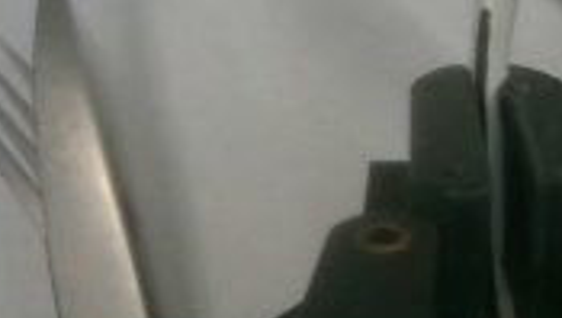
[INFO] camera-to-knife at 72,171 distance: 18 centimeters.
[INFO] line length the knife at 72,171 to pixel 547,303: 13 centimeters.
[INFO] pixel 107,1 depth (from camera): 21 centimeters.
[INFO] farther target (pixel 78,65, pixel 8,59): Pixel 8,59.
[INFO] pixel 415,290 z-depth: 6 centimeters.
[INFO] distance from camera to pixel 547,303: 7 centimeters.
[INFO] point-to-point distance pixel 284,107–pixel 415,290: 13 centimeters.
